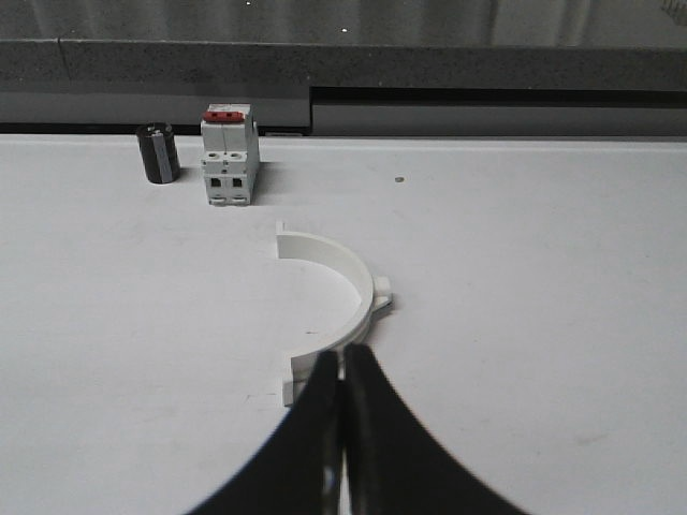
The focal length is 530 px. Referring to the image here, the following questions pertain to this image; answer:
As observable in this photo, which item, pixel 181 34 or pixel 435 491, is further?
pixel 181 34

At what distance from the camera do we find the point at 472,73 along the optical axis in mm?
499

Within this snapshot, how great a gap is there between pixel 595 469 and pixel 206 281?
256 millimetres

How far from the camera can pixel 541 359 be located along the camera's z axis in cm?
31.3

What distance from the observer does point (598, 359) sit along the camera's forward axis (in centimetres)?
31.5

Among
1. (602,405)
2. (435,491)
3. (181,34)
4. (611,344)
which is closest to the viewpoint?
(435,491)

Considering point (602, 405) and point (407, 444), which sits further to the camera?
point (602, 405)

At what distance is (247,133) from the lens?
16.94 inches

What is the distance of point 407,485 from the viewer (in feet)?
0.22

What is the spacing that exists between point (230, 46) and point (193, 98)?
0.07 meters

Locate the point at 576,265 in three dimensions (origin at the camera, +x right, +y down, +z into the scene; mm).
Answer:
(172, 15, 386)

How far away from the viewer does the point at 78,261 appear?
38.1 cm

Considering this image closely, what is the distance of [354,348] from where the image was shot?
0.11m

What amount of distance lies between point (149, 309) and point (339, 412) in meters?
0.28

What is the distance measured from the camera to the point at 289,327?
33.2 cm

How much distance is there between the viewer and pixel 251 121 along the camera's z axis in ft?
1.47

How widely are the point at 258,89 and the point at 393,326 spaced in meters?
0.30

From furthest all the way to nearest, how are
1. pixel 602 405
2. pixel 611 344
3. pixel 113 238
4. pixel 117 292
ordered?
pixel 113 238 → pixel 117 292 → pixel 611 344 → pixel 602 405

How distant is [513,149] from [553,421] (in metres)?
0.33

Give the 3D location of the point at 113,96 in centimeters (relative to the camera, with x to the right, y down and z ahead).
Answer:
(-22.7, -14.9, 53.2)

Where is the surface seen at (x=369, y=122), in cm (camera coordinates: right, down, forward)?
(3.1, -12.9, 55.8)

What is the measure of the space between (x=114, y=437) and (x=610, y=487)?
242 millimetres
